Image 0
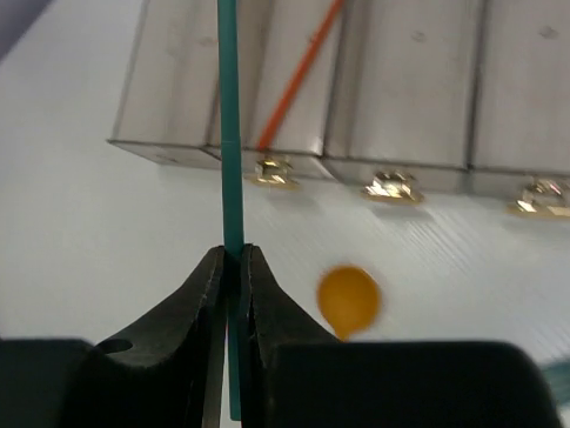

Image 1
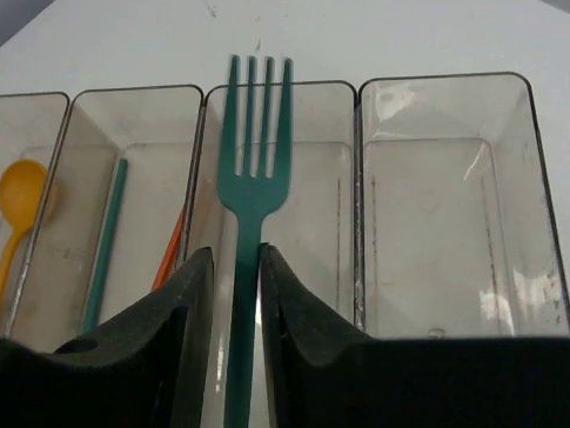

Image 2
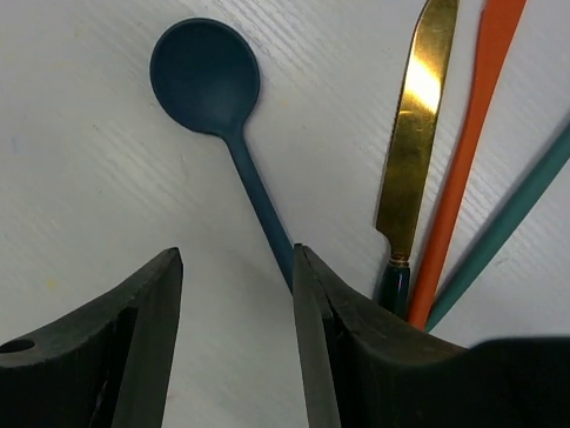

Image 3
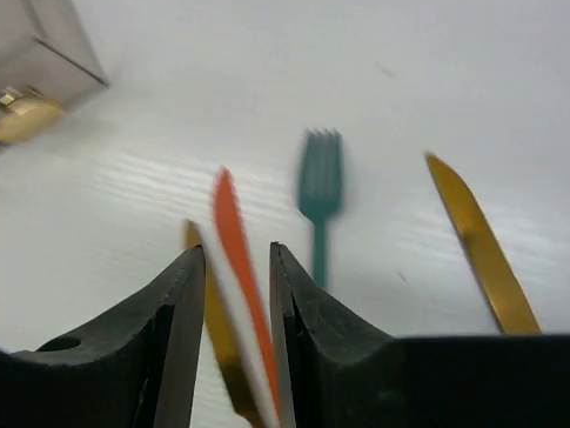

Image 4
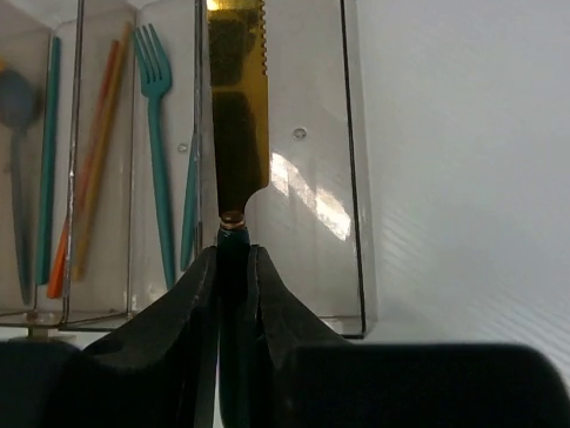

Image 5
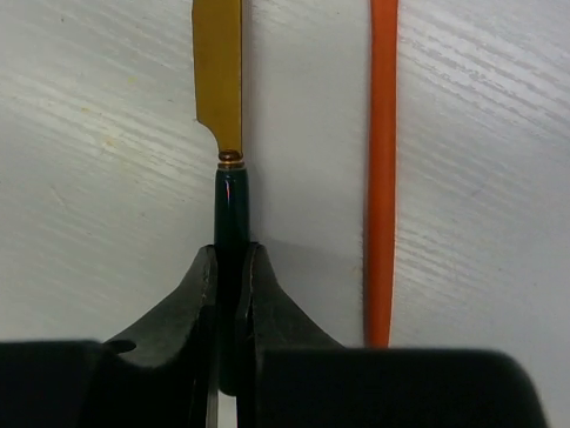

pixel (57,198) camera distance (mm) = 151
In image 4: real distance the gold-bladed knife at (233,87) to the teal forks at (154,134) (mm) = 212
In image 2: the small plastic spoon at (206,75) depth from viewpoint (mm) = 174
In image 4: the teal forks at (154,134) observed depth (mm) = 301
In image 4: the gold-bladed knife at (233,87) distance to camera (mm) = 104
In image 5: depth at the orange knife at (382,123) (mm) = 135
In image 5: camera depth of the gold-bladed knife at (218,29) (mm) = 125
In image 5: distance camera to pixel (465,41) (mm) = 131
